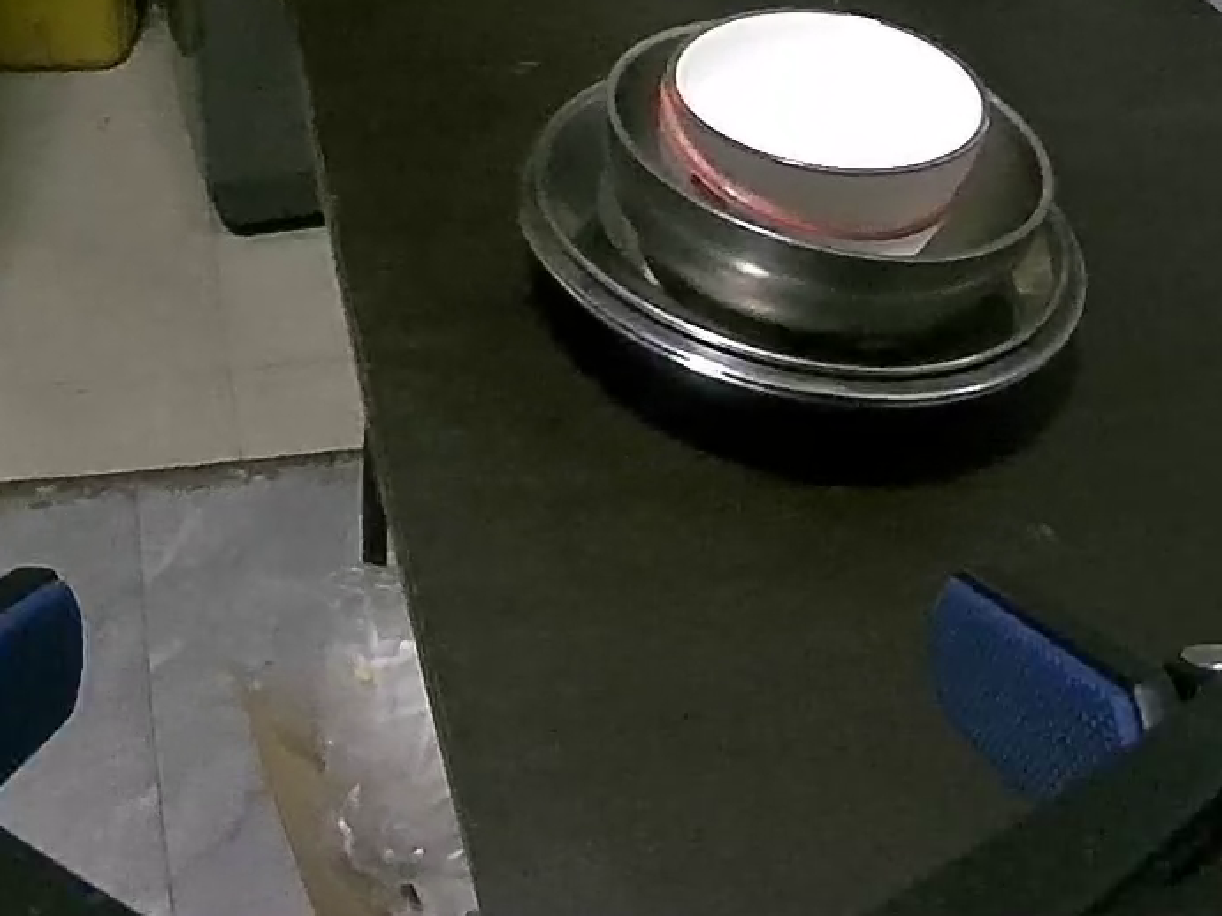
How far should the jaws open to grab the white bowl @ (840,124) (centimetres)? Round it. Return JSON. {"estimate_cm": 8}
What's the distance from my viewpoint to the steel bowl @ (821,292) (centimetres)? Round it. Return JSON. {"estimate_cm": 33}
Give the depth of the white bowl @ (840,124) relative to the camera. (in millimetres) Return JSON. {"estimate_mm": 345}
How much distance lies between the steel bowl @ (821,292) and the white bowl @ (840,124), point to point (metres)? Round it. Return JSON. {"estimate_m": 0.05}
